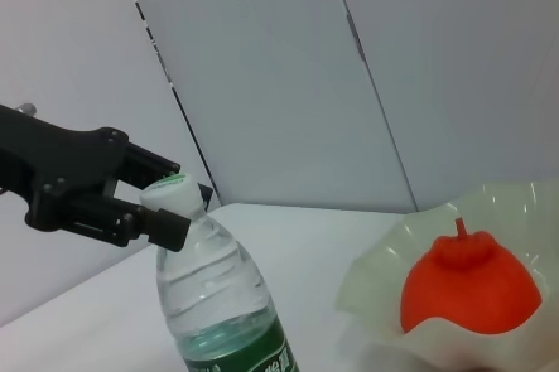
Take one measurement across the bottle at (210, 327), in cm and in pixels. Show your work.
Actual span ≈ 5.9 cm
Edge pixels: (175, 342), (273, 302)
Span in the image = √((273 − 175)² + (342 − 302)²) = 106 px
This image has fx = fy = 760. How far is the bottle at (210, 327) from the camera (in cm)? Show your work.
Depth = focal length × actual span ÷ span in the image = 760 × 5.9 ÷ 106 = 42.3 cm
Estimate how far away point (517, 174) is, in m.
0.670
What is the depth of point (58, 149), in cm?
41.5
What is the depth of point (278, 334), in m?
0.444
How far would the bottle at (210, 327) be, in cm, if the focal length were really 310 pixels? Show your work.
Depth = focal length × actual span ÷ span in the image = 310 × 5.9 ÷ 106 = 17.3 cm
